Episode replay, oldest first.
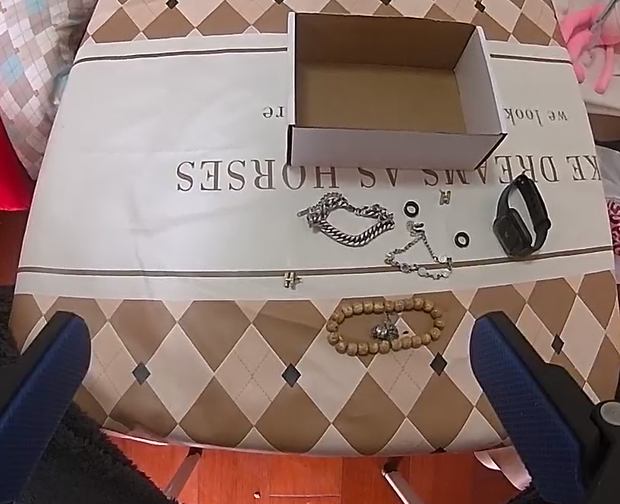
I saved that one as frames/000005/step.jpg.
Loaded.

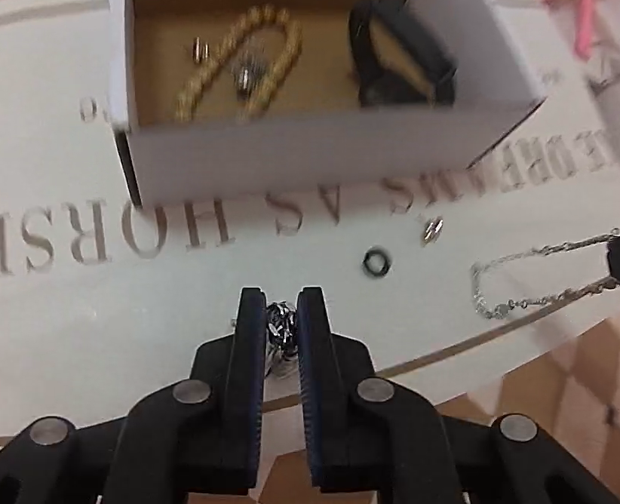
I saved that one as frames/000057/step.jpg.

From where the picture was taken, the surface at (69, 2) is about 21.5 centimetres away.
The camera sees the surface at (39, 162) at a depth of 19.0 centimetres.
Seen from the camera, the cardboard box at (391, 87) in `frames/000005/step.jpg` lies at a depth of 43.0 centimetres.
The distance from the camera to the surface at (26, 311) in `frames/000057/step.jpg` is 17.2 centimetres.
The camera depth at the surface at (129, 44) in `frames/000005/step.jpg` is 42.8 centimetres.
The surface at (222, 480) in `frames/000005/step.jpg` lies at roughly 72.9 centimetres from the camera.
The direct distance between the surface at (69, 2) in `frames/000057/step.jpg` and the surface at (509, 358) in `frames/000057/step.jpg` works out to 31.7 centimetres.
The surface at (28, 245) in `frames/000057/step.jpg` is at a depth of 17.9 centimetres.
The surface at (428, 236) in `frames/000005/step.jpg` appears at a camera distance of 39.8 centimetres.
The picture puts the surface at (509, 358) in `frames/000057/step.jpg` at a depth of 22.6 centimetres.
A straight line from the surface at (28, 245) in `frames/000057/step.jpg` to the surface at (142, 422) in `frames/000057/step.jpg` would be 15.2 centimetres long.
